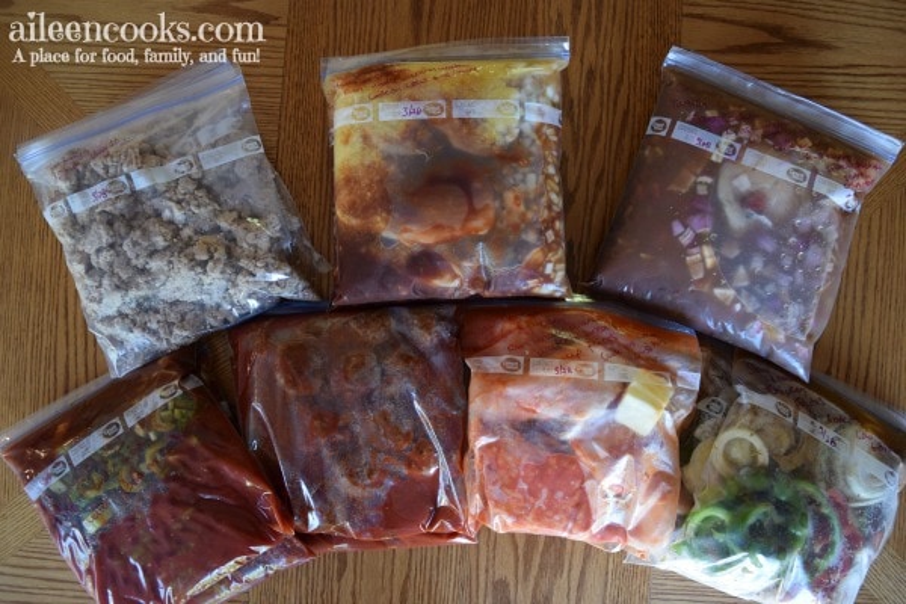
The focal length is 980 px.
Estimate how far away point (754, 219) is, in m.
1.027
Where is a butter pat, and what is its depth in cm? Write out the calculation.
Position in the image: (644, 402)
Opposite edges: (630, 428), (659, 375)
Apparent span = √((659 − 630)² + (428 − 375)²) = 60 px
Actual span ≈ 6.1 cm
Distance from the camera = focal length × actual span ÷ apparent span = 980 × 6.1 ÷ 60 = 99.6 cm
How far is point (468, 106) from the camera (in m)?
1.024
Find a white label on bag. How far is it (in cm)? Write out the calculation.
Position in the image: (705, 141)
Opposite edges: (674, 129), (739, 153)
Apparent span = √((739 − 674)² + (153 − 129)²) = 69 px
Actual span ≈ 7.3 cm
Distance from the camera = focal length × actual span ÷ apparent span = 980 × 7.3 ÷ 69 = 103.7 cm
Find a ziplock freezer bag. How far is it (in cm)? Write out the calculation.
Position in the image: (742, 209)
Opposite edges: (733, 342), (751, 79)
Apparent span = √((751 − 733)² + (342 − 79)²) = 264 px
Actual span ≈ 27.7 cm
Distance from the camera = focal length × actual span ÷ apparent span = 980 × 27.7 ÷ 264 = 102.8 cm
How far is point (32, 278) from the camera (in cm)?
110.0
